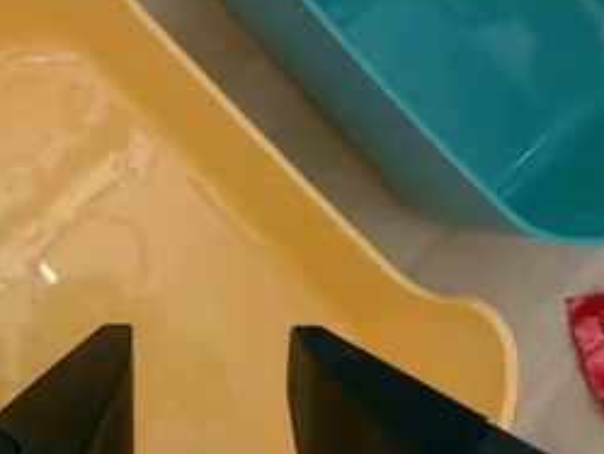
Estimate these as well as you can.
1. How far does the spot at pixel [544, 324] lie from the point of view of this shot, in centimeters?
31.5 centimeters
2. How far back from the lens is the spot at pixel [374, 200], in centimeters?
30.2 centimeters
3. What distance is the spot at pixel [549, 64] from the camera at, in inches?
12.7 inches
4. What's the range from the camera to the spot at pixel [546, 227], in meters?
0.251 meters
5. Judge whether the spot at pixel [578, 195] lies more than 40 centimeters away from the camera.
no
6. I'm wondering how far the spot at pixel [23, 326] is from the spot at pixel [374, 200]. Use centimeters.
13.6 centimeters
